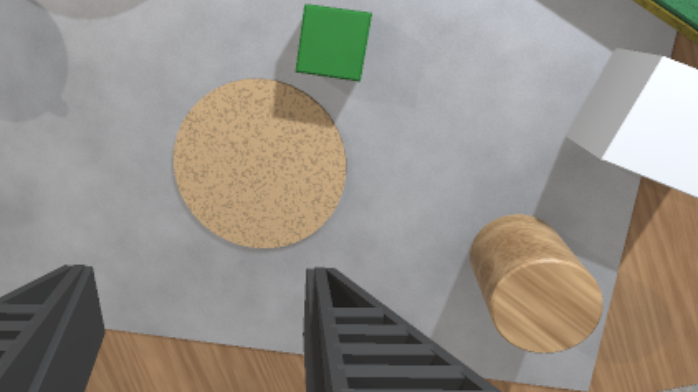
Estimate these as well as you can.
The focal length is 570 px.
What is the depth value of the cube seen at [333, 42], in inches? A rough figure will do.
It's about 10 in away.
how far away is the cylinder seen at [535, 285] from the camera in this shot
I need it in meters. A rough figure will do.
0.27 m from the camera.
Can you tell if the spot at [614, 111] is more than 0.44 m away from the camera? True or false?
false
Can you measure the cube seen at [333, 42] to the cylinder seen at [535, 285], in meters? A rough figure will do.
About 0.14 m, straight-line.
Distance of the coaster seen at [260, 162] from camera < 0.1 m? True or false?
false
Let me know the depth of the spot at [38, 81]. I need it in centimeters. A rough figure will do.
The depth is 30 cm.
